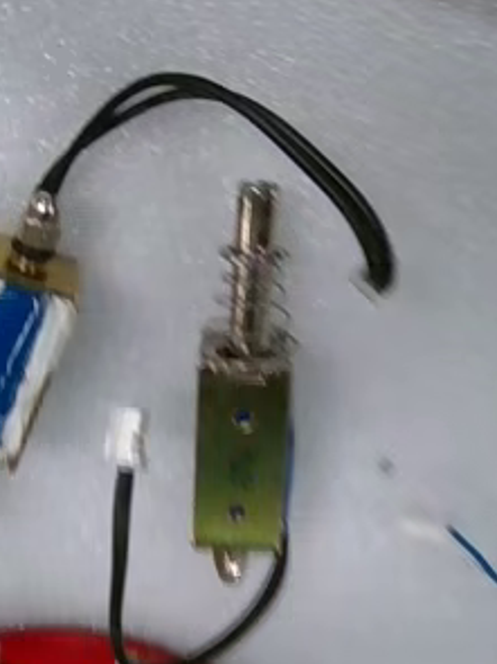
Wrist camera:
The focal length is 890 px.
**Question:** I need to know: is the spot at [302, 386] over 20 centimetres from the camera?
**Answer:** no

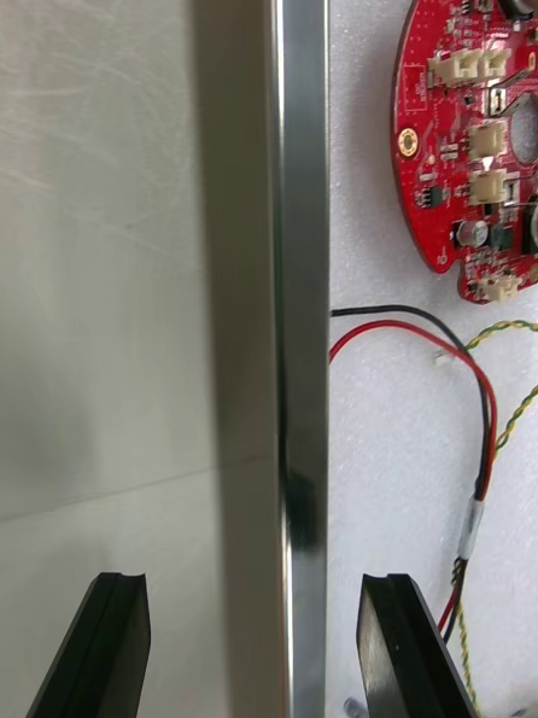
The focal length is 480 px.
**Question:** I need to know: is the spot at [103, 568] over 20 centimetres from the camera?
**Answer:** no

